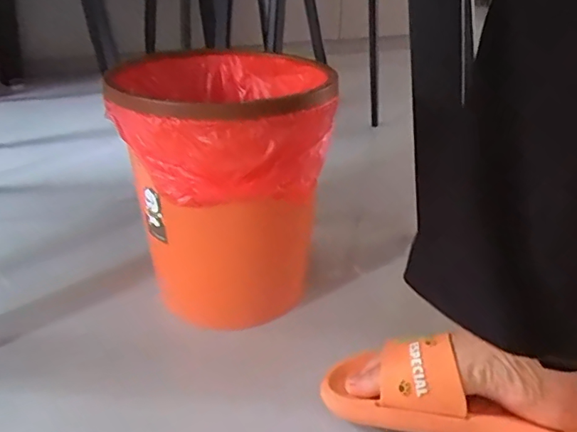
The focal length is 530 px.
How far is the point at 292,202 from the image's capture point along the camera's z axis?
1.773ft

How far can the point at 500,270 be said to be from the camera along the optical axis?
40.7cm

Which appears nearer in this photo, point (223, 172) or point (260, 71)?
point (223, 172)

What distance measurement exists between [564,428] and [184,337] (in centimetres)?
39.1

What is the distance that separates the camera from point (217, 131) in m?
0.472

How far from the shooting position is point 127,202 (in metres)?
0.871

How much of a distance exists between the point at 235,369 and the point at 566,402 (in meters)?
0.323

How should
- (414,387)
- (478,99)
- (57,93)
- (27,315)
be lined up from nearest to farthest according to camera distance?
(478,99) → (414,387) → (27,315) → (57,93)

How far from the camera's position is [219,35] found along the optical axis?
99.8 cm

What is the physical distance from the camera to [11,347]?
575mm

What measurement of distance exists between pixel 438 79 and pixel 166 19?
2.053ft

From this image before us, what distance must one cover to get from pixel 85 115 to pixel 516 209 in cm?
123.3

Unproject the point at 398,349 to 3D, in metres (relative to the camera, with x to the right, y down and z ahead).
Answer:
(0.107, 0.131, 0.517)

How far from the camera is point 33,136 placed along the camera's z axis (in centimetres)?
115.4

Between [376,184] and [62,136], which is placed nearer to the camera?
[376,184]

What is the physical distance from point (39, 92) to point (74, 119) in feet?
0.873

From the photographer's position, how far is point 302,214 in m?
0.558

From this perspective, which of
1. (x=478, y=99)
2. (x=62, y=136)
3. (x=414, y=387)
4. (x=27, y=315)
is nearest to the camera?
(x=478, y=99)

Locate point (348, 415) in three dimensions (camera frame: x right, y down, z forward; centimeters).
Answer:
(5.5, 18.3, 48.4)

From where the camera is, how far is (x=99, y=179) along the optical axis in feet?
3.375

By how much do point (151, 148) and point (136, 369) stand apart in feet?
0.775

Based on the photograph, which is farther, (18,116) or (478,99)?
(18,116)

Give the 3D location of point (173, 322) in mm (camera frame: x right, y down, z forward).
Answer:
(-137, 127, 626)
